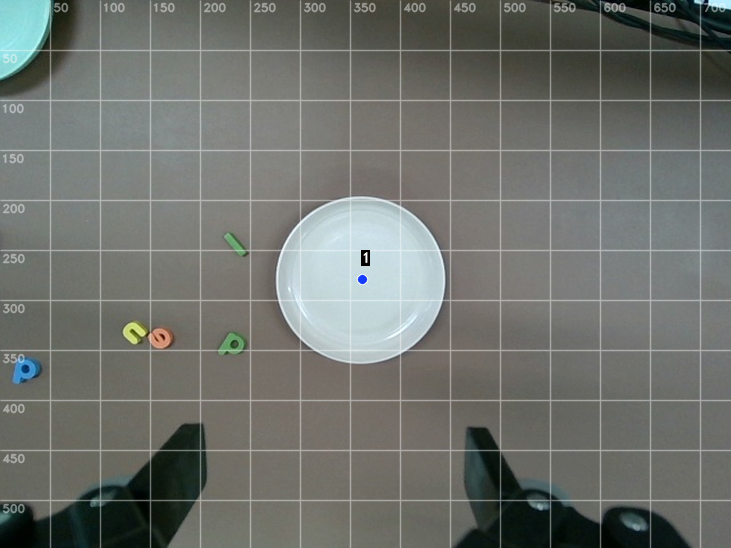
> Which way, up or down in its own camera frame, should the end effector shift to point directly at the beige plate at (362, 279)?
up
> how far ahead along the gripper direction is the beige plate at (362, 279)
38 cm
